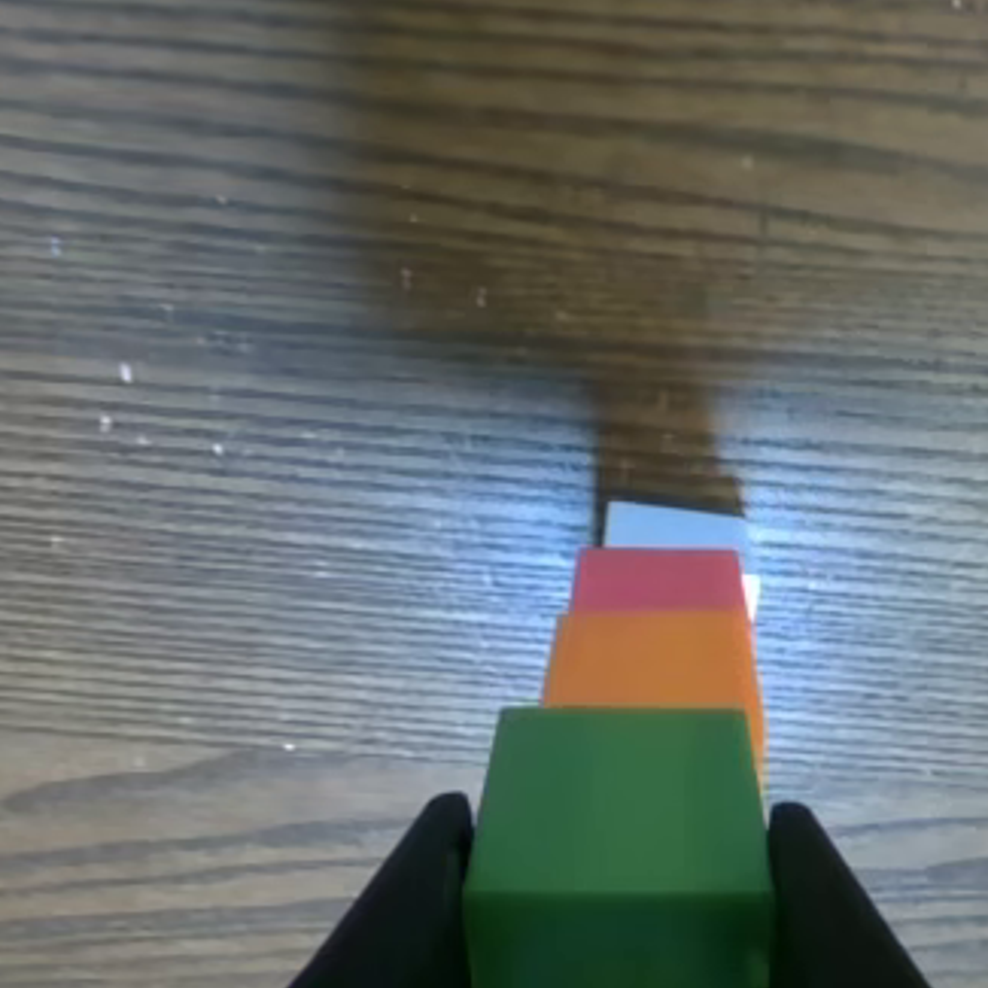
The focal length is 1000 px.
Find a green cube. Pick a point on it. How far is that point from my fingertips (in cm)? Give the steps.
Where the fingertips would meet: pixel (634, 854), depth ≈ 9.9 cm
Green cube: pixel (618, 877), depth ≈ 7.9 cm
Forward = object depth − fingertip depth = 7.9 − 9.9 = -2.0 cm
Right of the fingertips ≈ -0.1 cm
Down from the fingertips ≈ -0.4 cm
Total distance = √(forward² + right² + down²) = √((-2.0)² + (-0.1)² + (-0.4)²) = 2.0 cm
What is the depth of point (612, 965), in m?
0.08
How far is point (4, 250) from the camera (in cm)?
16.7
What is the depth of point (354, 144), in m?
0.16
